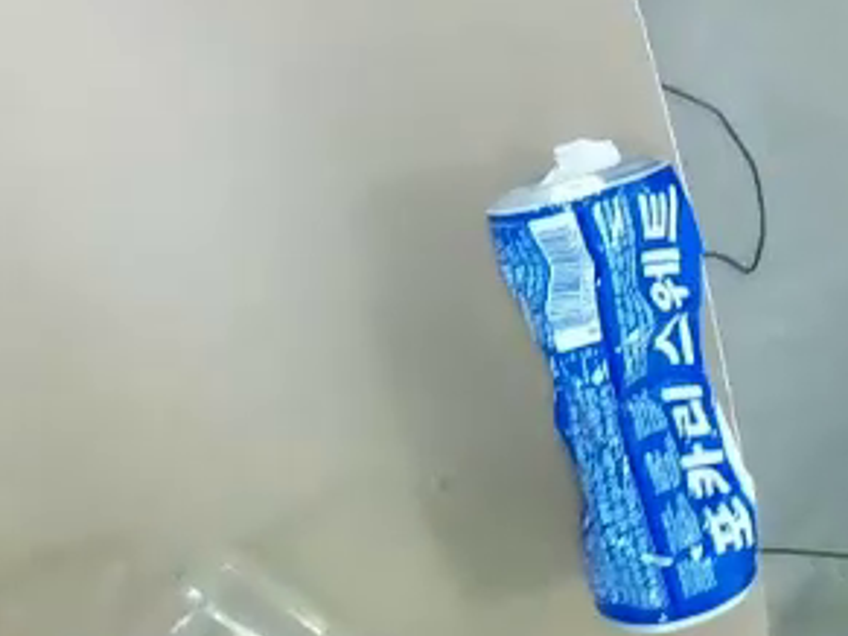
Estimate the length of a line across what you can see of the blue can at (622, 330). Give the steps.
True span ≈ 13.5 cm
Opposite edges: (571, 147), (703, 616)
Span in the image = √((703 − 571)² + (616 − 147)²) = 487 px
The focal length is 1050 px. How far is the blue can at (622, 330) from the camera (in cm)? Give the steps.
Distance = focal length × true span ÷ span in the image = 1050 × 13.5 ÷ 487 = 29.1 cm
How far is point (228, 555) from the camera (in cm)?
31.6
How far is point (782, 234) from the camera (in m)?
1.20
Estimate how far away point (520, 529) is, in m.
0.32
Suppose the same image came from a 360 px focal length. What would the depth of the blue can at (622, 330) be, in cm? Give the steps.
Distance = focal length × true span ÷ span in the image = 360 × 13.5 ÷ 487 = 10.0 cm
